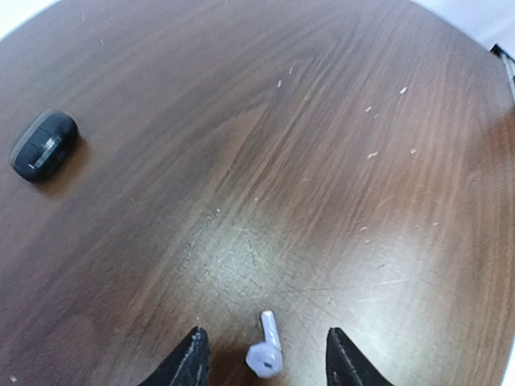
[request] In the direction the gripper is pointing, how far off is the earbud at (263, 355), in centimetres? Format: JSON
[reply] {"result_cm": 1.2}
